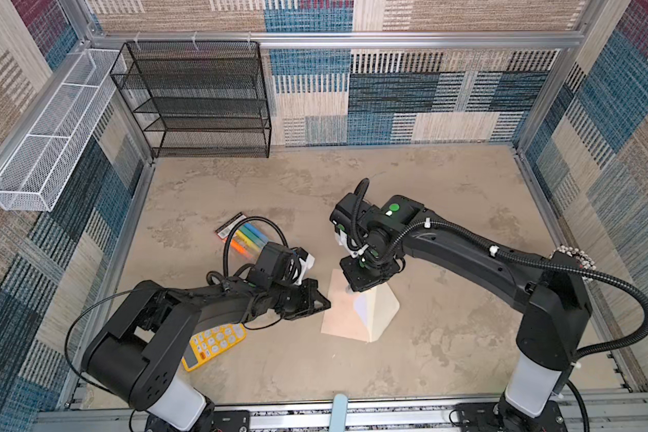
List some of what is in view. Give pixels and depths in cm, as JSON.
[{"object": "white wire basket", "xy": [32, 179], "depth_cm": 71.1}, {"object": "black mesh shelf rack", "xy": [189, 98], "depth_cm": 111.2}]
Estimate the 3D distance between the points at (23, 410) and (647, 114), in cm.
134.7
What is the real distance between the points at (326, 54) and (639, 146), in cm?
72.7
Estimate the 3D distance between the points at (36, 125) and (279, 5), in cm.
56.2
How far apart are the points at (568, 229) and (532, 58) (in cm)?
46.7
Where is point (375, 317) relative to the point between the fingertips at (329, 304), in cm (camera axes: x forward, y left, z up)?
0.7, -10.7, -3.1
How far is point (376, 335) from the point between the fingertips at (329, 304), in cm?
12.2
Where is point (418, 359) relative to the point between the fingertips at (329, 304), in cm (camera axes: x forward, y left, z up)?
-4.8, -18.9, -10.3
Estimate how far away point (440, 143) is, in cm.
126.0
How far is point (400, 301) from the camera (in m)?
0.882
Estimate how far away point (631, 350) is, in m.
0.849
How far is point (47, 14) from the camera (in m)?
0.826
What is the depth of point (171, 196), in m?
1.121
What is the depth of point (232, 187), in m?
1.137
